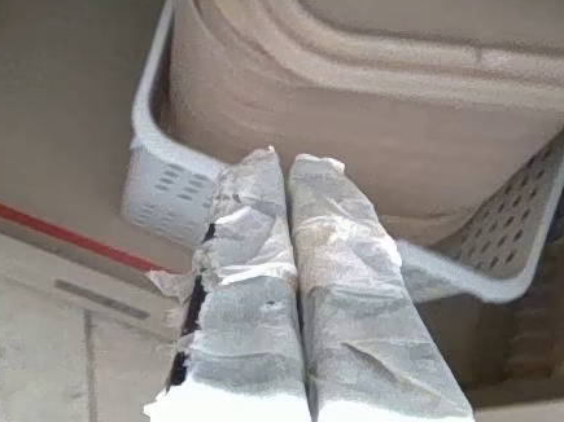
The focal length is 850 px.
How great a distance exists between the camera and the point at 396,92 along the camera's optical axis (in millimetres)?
393

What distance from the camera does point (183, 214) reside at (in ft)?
1.899

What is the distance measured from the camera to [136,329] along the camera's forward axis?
27.97 inches

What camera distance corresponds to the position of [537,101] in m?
0.410

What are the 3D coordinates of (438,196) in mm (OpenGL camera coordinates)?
(94, 9, -521)

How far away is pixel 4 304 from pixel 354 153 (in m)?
0.351

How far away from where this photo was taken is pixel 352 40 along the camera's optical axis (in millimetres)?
382

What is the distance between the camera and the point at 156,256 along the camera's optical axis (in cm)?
65.1

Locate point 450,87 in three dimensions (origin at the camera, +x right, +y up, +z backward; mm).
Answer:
(77, 57, -397)

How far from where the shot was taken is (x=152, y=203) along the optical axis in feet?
1.919

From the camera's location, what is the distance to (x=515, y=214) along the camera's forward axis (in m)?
0.556

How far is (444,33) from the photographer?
0.396 meters

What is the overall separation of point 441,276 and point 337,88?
0.540 ft

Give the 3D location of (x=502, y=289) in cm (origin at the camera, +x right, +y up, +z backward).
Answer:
(12.9, -4.6, -50.8)
